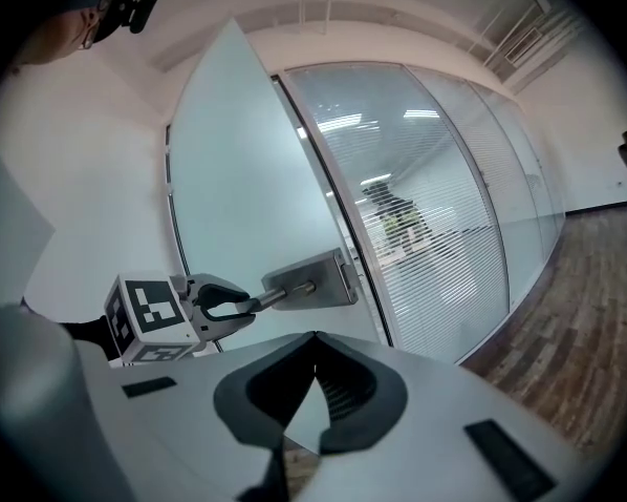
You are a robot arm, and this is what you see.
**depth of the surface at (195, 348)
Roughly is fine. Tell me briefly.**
Somewhere near 127 mm.

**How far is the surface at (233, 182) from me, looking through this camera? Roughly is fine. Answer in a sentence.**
It's 730 mm away.

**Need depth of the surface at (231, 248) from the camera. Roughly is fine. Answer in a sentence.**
It's 713 mm away.

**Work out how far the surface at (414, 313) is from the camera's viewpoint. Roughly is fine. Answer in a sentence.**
It's 696 mm away.

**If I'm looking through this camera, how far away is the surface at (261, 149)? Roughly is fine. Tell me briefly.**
About 744 mm from the camera.

